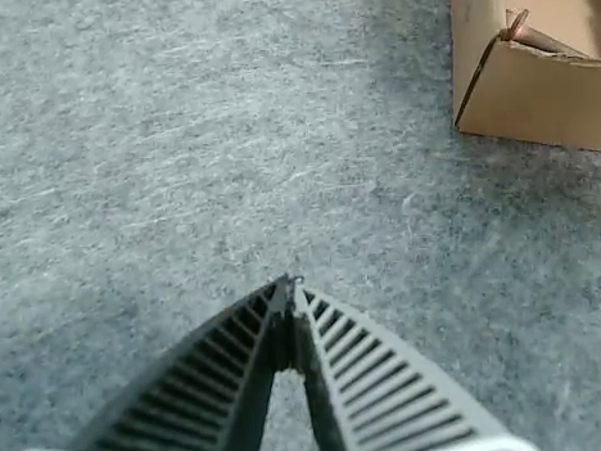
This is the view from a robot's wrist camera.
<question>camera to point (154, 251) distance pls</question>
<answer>19.6 cm</answer>
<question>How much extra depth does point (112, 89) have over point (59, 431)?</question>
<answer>6.2 cm</answer>
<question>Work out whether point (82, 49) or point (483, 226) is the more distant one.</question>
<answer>point (82, 49)</answer>
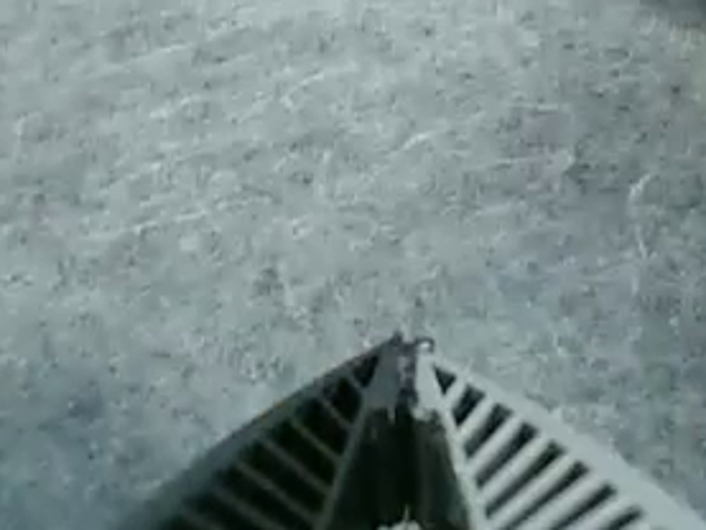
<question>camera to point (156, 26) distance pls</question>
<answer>22.6 cm</answer>
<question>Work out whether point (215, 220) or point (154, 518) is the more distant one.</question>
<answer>point (215, 220)</answer>
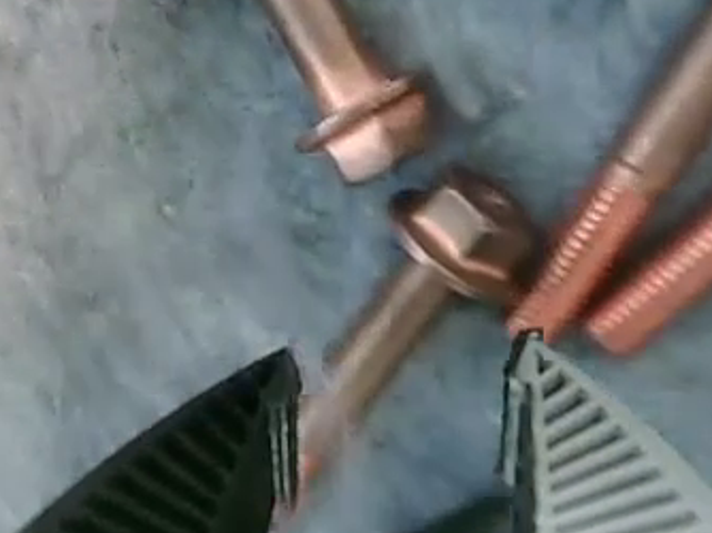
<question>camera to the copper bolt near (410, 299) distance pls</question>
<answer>13.7 cm</answer>
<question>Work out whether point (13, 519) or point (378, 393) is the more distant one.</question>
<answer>point (13, 519)</answer>
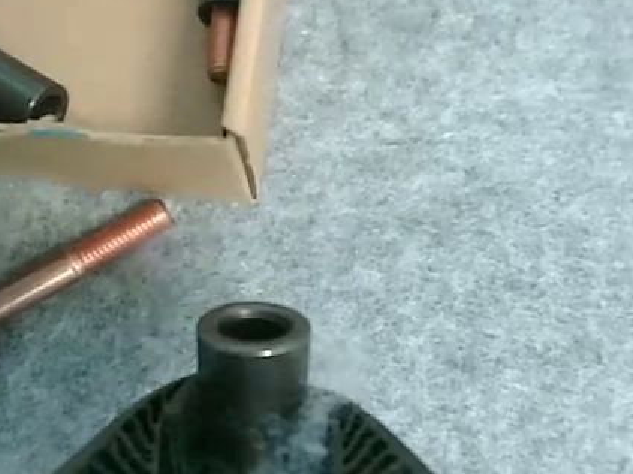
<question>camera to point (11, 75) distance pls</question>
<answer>18.2 cm</answer>
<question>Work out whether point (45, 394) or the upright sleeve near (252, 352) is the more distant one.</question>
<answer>point (45, 394)</answer>
